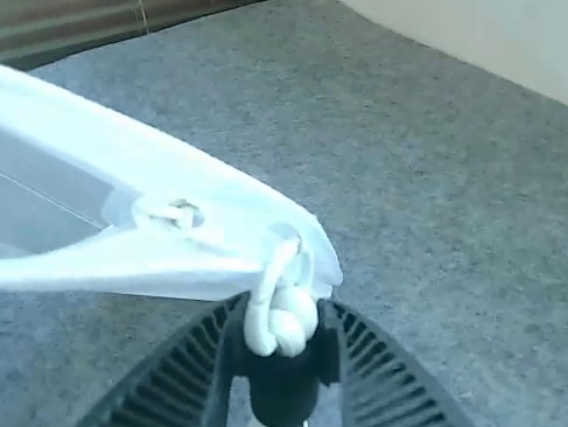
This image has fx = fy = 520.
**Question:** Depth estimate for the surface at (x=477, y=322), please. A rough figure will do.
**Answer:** Somewhere near 0.28 m.

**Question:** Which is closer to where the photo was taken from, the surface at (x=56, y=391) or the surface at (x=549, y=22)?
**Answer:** The surface at (x=56, y=391), by the look of it.

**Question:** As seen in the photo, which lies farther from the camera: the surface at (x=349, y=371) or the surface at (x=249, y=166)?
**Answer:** The surface at (x=249, y=166) is further.

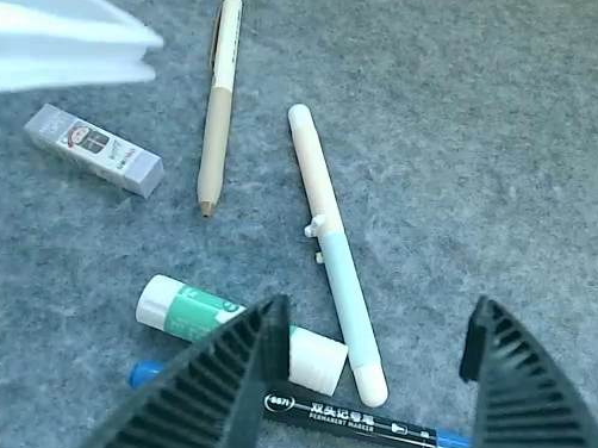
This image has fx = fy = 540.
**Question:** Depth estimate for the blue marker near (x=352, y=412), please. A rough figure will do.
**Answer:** Somewhere near 0.20 m.

